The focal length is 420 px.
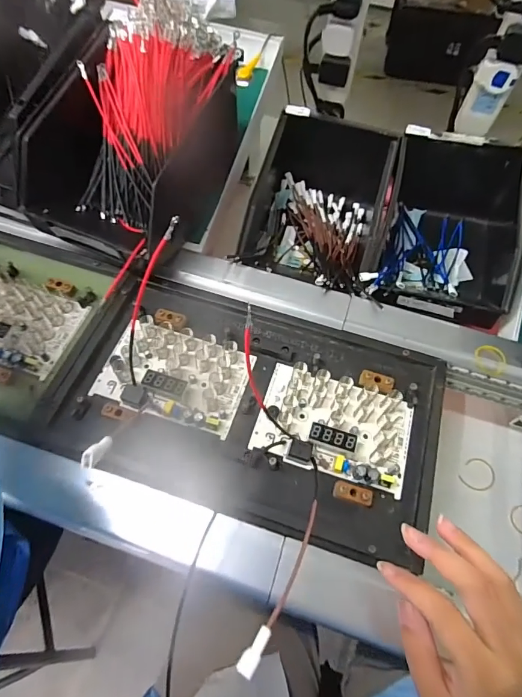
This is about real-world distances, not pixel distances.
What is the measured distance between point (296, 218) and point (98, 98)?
0.284 m

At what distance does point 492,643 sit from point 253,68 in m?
0.644

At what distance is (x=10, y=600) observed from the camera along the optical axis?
20.73 inches

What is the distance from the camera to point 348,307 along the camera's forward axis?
1.469ft

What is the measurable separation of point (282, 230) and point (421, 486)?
387 millimetres

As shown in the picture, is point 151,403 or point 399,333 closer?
point 151,403

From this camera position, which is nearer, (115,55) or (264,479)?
(264,479)

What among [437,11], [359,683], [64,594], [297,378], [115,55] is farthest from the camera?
[437,11]

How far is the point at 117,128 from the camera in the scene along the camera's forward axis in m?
0.450

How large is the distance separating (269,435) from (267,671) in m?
0.295

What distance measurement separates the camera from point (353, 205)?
62.6 centimetres

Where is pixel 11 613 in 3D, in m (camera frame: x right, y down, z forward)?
(-0.325, 0.345, 0.547)

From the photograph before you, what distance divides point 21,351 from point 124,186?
0.672 feet

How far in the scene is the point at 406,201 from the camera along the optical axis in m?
0.746

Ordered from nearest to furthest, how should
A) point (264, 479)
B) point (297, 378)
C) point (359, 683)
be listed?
point (264, 479)
point (297, 378)
point (359, 683)

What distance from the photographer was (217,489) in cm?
35.8

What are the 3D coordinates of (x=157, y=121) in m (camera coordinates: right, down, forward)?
(-0.107, -0.236, 0.437)

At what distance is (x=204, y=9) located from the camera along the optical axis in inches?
16.45

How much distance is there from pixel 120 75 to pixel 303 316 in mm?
316

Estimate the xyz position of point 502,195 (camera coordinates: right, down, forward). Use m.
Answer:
(0.329, -0.209, 0.573)

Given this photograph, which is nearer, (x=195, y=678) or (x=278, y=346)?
(x=278, y=346)

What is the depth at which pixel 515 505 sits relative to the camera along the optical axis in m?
0.463

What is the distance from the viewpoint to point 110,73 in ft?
1.463
